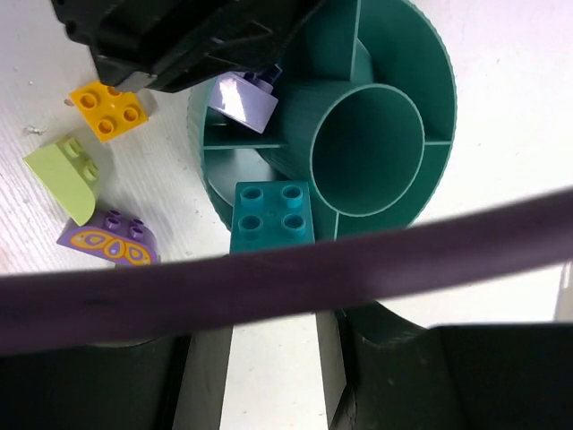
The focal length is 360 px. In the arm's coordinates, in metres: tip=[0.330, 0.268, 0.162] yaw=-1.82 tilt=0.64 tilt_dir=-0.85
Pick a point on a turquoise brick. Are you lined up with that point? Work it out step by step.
Turquoise brick: pixel (271, 214)
Where the gripper would land if lowered vertically: (212, 185)
Gap right in the picture ≈ -0.003 m
Gap up in the picture ≈ 0.024 m, ignoring height (the point only appears below the landing spot because of the viewpoint)
Picture right, in the arm's axes = (cos(yaw), sin(yaw)) = (cos(-1.82), sin(-1.82)) = (-0.247, -0.969)
Picture up, in the arm's axes = (-sin(yaw), cos(yaw)) = (0.969, -0.247)
Move = gap right · picture right + gap up · picture up = -0.003 · (-0.247, -0.969) + 0.024 · (0.969, -0.247) = (0.024, -0.003) m
New position = tip + move = (0.330, 0.268) + (0.024, -0.003) = (0.354, 0.265) m
Length of the move = √(0.024² + (-0.003)²) = 0.024 m
Lined up (within 0.02 m)? 0.024 ≥ 0.02, so no
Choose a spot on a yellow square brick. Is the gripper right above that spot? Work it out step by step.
Yellow square brick: pixel (112, 112)
Where the gripper would land if lowered vertically: (212, 185)
Gap right in the picture ≈ -0.058 m
Gap up in the picture ≈ 0.057 m
Picture right, in the arm's axes = (cos(yaw), sin(yaw)) = (cos(-1.82), sin(-1.82)) = (-0.247, -0.969)
Picture up, in the arm's axes = (-sin(yaw), cos(yaw)) = (0.969, -0.247)
Move = gap right · picture right + gap up · picture up = -0.058 · (-0.247, -0.969) + 0.057 · (0.969, -0.247) = (0.070, 0.042) m
New position = tip + move = (0.330, 0.268) + (0.070, 0.042) = (0.400, 0.310) m
Length of the move = √(0.070² + 0.042²) = 0.082 m
Lined up (within 0.02 m)? 0.082 ≥ 0.02, so no
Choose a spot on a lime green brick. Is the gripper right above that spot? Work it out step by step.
Lime green brick: pixel (64, 167)
Where the gripper would land if lowered vertically: (212, 185)
Gap right in the picture ≈ -0.088 m
Gap up in the picture ≈ 0.028 m
Picture right, in the arm's axes = (cos(yaw), sin(yaw)) = (cos(-1.82), sin(-1.82)) = (-0.247, -0.969)
Picture up, in the arm's axes = (-sin(yaw), cos(yaw)) = (0.969, -0.247)
Move = gap right · picture right + gap up · picture up = -0.088 · (-0.247, -0.969) + 0.028 · (0.969, -0.247) = (0.049, 0.078) m
New position = tip + move = (0.330, 0.268) + (0.049, 0.078) = (0.379, 0.346) m
Length of the move = √(0.049² + 0.078²) = 0.092 m
Lined up (within 0.02 m)? 0.092 ≥ 0.02, so no
